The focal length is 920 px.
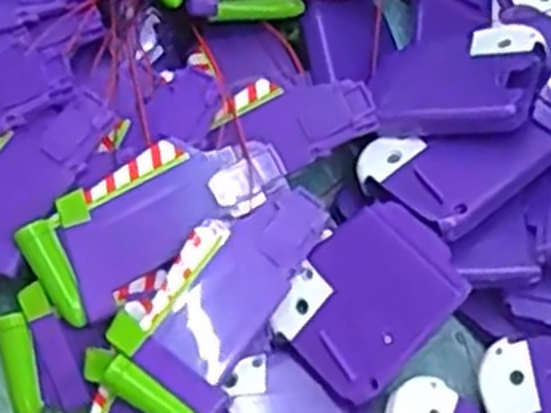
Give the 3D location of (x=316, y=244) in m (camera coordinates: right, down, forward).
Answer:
(0.014, 0.013, 0.320)

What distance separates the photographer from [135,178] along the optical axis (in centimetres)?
32.3

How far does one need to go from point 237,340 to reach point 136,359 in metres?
0.034

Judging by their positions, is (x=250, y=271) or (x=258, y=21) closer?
(x=250, y=271)

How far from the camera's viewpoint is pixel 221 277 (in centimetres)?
31.2

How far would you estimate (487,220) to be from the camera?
1.035 feet

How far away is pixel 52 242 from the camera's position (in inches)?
12.48

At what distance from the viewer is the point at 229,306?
31.1 centimetres

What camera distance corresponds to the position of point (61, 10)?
0.355 m

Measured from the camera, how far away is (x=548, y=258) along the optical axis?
12.12 inches

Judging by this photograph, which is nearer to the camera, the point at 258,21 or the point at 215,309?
the point at 215,309

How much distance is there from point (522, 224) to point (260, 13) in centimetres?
12.6

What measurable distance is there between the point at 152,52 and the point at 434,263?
0.145m

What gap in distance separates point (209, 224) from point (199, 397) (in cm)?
5.8

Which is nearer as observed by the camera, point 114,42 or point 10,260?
point 10,260

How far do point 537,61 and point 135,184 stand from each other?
0.495 ft

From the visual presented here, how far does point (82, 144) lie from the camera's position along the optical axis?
12.93 inches

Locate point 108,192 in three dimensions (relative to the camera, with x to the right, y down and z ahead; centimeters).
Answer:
(-5.8, -0.5, 32.2)

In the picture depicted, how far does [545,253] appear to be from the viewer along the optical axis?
308 millimetres

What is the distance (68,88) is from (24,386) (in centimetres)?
10.4

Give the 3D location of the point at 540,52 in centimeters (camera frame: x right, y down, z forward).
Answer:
(9.7, -5.6, 33.1)
